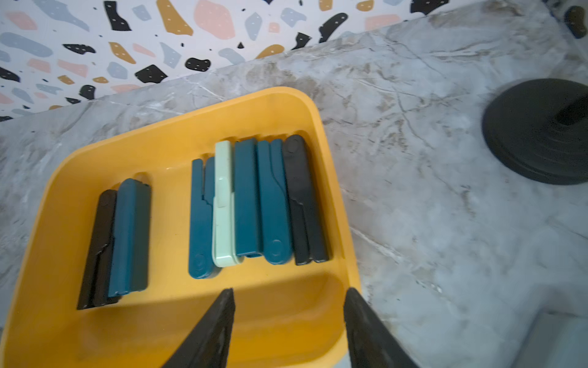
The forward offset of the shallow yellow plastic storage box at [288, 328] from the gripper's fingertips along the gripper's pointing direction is 5.9 cm.
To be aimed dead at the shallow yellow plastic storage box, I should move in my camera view down.
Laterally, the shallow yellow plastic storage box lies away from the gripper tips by 0.2 cm to the left.
